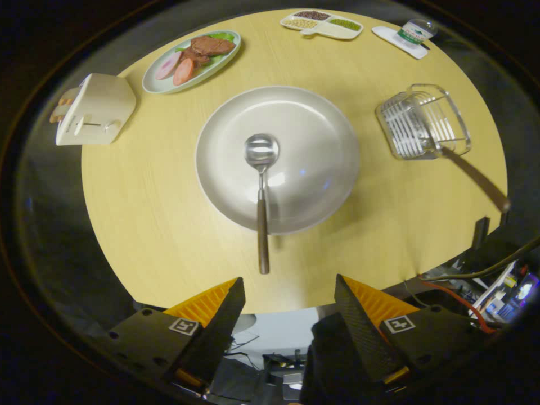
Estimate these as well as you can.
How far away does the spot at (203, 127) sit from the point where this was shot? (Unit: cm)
21.5 cm
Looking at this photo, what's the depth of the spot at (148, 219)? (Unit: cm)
28.9 cm
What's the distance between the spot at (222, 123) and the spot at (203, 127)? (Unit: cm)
2.7 cm
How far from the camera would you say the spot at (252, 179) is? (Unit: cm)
24.8 cm
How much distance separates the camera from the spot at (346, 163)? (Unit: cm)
22.0 cm
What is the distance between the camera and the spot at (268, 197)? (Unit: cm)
25.0 cm
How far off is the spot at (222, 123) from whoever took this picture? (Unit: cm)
22.7 cm
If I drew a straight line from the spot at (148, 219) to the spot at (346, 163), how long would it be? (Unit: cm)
34.4 cm
